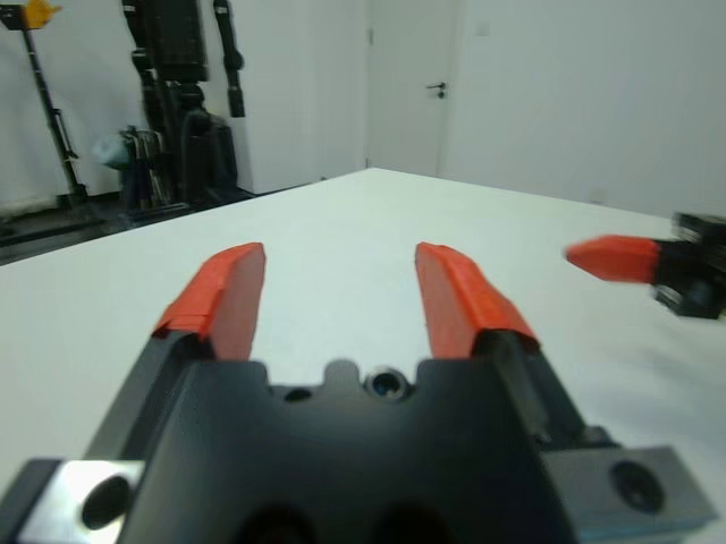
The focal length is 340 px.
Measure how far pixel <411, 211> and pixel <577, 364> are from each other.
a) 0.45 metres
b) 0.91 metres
a)
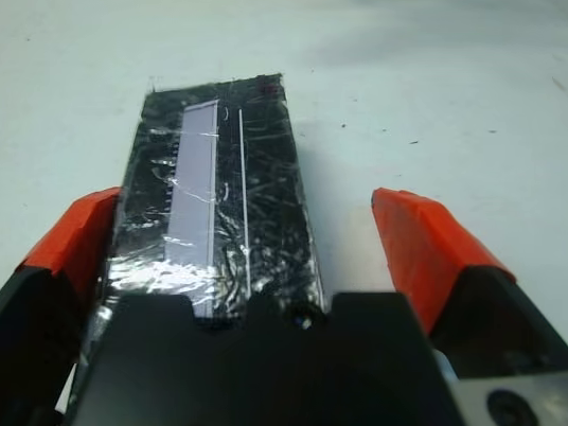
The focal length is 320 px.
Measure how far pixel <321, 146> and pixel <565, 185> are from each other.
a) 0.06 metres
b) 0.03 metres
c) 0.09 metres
c)
